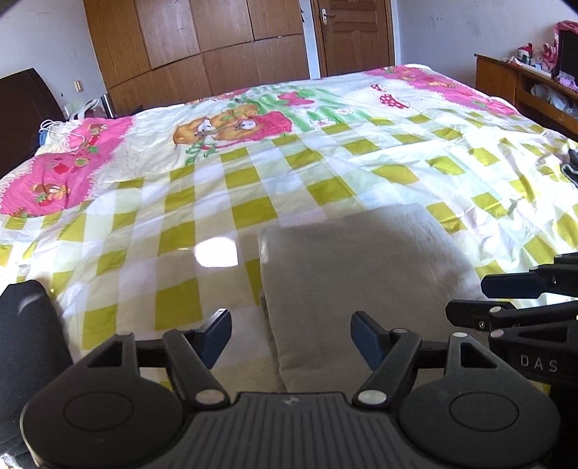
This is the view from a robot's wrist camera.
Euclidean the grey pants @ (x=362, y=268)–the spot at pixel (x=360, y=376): 101 mm
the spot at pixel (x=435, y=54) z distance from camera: 2035 mm
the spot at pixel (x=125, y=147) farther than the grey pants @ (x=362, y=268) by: 527 mm
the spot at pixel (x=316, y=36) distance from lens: 2327 mm
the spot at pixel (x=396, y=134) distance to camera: 519 mm
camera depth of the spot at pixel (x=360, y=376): 169 mm
